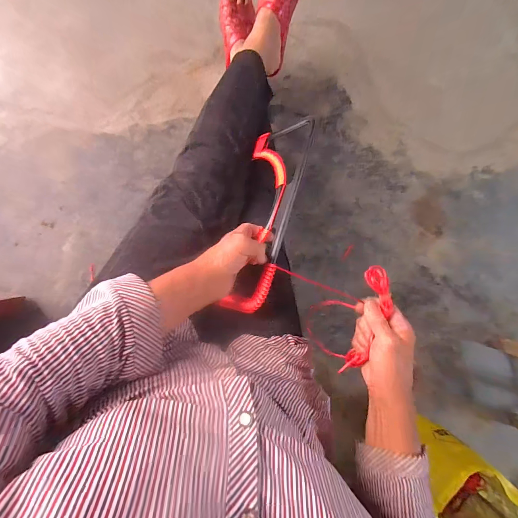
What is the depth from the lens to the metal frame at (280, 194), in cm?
44.5
